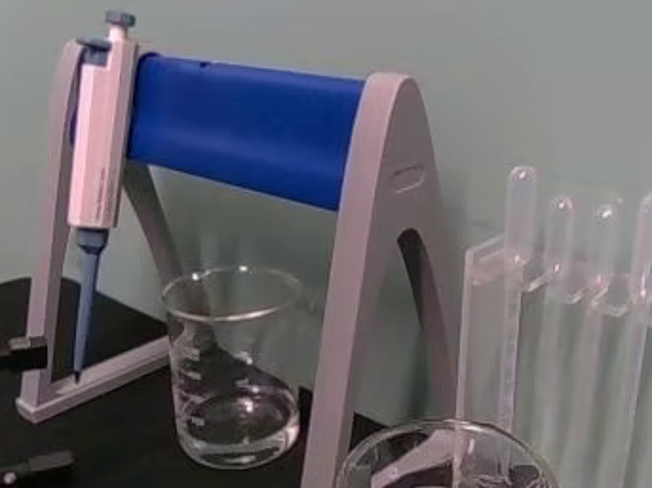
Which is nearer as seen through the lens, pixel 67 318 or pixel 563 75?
pixel 563 75

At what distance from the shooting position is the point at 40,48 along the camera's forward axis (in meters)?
0.774

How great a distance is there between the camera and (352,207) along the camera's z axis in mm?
376

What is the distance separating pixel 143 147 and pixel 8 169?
47.7 cm

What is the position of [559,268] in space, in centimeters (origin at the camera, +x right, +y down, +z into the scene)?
(11.7, 1.2, 36.5)

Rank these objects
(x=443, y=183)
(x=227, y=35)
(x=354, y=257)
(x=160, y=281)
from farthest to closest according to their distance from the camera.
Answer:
(x=160, y=281)
(x=227, y=35)
(x=443, y=183)
(x=354, y=257)

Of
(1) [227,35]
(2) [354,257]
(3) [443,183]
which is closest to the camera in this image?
(2) [354,257]

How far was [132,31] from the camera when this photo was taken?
658 millimetres

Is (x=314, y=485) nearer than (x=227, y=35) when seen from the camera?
Yes

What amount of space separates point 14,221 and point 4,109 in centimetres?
13.9

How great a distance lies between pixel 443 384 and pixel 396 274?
0.278 ft

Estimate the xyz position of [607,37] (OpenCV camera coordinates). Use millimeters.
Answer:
(145, -107, 372)

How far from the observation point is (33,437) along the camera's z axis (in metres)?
0.564

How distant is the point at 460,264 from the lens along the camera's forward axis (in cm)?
47.1

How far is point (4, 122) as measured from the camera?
2.877 feet

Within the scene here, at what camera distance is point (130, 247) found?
75.3cm

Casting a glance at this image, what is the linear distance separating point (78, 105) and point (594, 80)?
12.44 inches

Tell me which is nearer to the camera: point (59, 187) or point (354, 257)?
point (354, 257)

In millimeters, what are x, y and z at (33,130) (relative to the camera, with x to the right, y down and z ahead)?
(-308, -121, 833)

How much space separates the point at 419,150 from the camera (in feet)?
1.270

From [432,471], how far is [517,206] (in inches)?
9.08

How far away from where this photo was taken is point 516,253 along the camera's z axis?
0.381 m

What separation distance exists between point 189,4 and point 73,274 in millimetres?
314
